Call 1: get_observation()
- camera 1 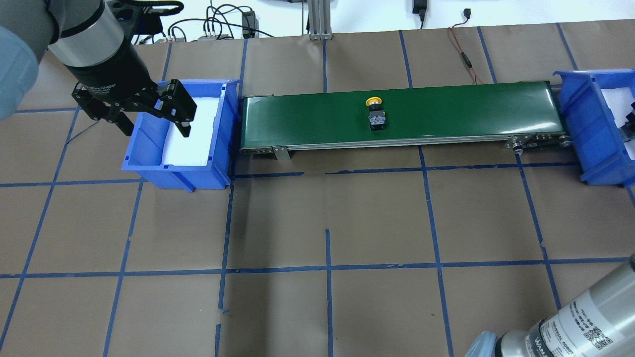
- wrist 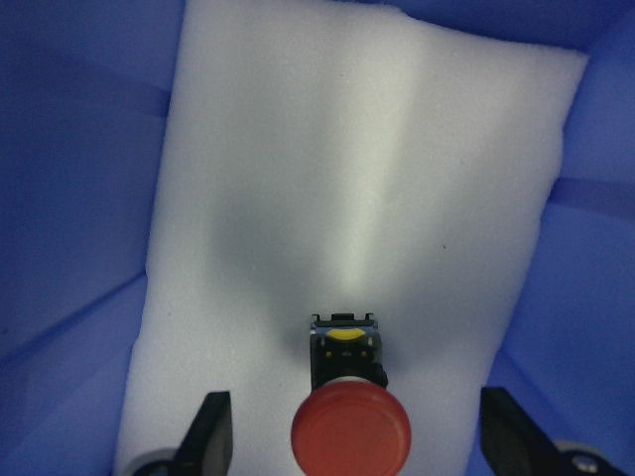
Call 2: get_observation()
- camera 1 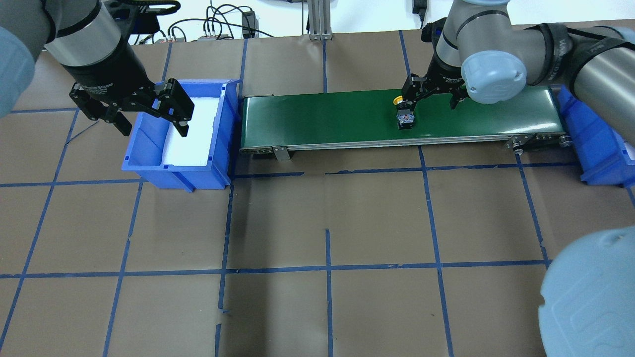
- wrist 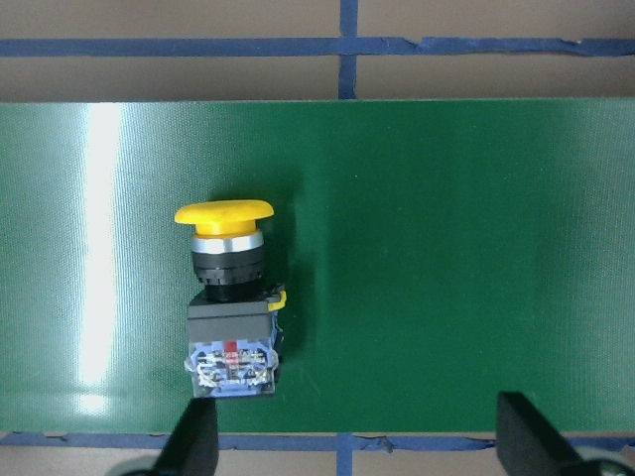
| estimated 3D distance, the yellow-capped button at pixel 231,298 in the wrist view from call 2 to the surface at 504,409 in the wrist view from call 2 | 10 cm |
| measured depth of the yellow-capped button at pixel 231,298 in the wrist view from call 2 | 18 cm |
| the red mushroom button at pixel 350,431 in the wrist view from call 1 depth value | 15 cm |
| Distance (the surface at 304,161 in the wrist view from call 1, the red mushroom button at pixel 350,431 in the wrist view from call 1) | 11 cm |
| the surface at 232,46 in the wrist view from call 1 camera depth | 20 cm |
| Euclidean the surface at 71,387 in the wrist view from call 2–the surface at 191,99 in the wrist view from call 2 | 16 cm |
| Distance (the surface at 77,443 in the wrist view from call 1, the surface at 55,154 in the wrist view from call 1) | 12 cm |
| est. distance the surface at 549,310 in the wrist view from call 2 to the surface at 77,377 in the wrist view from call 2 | 22 cm |
